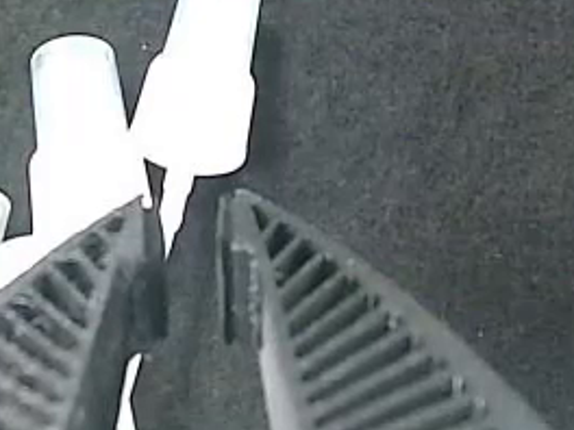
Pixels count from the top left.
the surface at (83, 339) to the surface at (192, 44) dist: 10.8cm
d(the surface at (231, 405), the surface at (14, 187)): 6.3cm
distance camera to the surface at (231, 405): 18.9cm
estimated depth of the surface at (14, 187): 20.3cm
sensor-to-surface at (285, 263) distance: 12.5cm
camera-nearest of the surface at (529, 266) and the surface at (83, 339): the surface at (83, 339)
the surface at (457, 231) camera depth: 20.4cm
camera depth of the surface at (192, 44): 20.5cm
